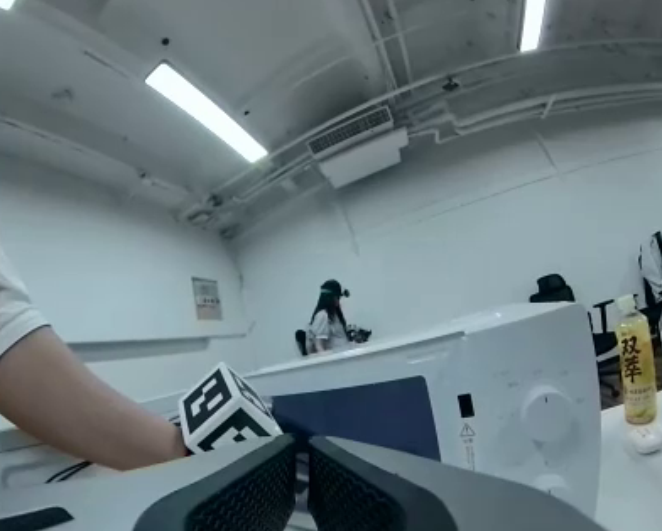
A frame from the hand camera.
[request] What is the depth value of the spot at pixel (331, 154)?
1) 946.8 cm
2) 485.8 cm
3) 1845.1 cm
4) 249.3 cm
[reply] 4
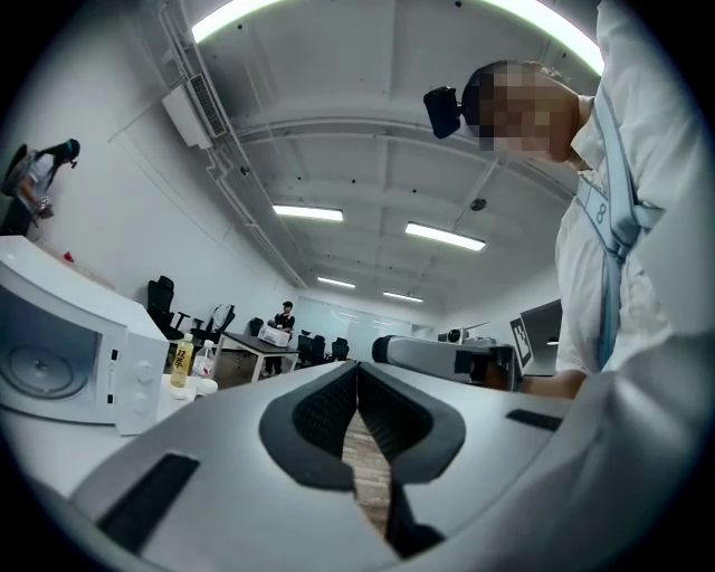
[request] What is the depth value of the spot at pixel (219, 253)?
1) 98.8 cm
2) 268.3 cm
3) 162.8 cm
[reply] 2
